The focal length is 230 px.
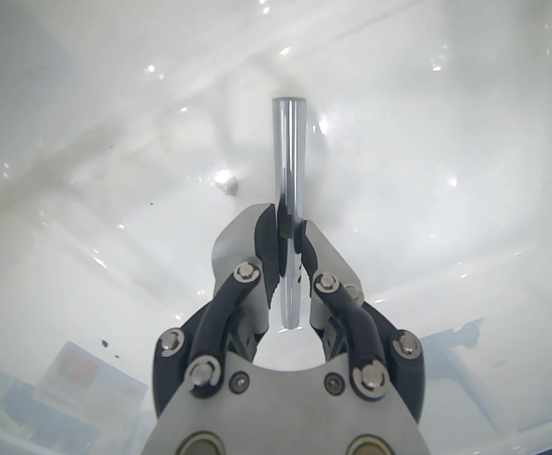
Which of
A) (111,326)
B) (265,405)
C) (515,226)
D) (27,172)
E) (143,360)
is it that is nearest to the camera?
(265,405)

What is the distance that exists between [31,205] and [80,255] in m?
0.043

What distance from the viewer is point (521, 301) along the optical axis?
18.1cm

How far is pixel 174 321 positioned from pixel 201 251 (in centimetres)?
8.2

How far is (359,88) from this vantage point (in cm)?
10.3

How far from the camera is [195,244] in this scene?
14.4 centimetres

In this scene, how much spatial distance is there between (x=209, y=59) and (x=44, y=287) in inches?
8.10

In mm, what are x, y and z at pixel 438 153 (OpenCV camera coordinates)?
(85, -38, 116)

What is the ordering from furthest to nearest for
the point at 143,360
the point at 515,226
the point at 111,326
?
1. the point at 143,360
2. the point at 111,326
3. the point at 515,226

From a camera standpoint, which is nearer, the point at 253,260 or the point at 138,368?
the point at 253,260

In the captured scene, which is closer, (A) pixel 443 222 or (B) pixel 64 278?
(A) pixel 443 222

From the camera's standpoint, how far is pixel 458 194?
0.127 metres

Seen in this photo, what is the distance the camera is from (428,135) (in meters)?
0.112

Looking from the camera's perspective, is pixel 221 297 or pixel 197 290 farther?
pixel 197 290

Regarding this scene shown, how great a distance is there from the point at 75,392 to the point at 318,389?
1.238 feet

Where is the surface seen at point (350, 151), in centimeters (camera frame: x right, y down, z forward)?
(3.8, -4.0, 11.8)

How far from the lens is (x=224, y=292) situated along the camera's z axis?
8.3 centimetres

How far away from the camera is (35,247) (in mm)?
144

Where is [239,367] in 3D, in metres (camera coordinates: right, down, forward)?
(-0.010, 0.038, 0.062)

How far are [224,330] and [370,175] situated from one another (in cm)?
10.4

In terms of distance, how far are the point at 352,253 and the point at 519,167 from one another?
0.105 m

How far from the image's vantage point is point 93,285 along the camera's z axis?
0.166m

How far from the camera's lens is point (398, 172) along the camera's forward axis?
122 millimetres
